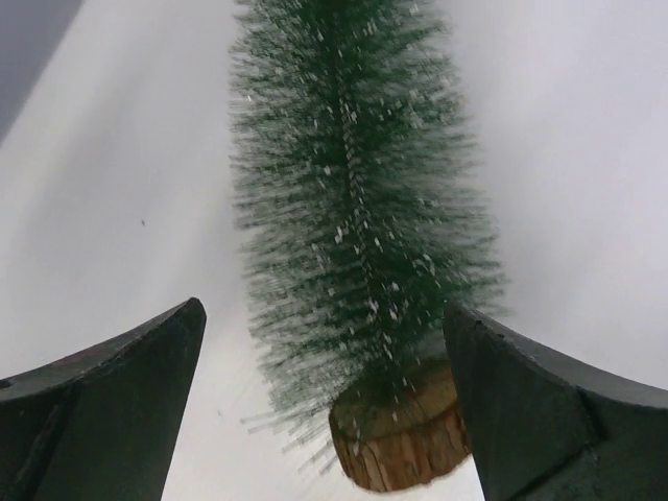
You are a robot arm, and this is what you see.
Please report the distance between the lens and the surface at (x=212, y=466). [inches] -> 11.0 in
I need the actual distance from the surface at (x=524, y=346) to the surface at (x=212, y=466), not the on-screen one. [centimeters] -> 25.2 cm
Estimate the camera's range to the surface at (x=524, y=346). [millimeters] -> 102 mm
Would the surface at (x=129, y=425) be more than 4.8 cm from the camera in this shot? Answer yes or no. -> Yes
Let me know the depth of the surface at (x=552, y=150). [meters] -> 0.241 m
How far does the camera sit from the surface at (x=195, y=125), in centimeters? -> 29.7 cm
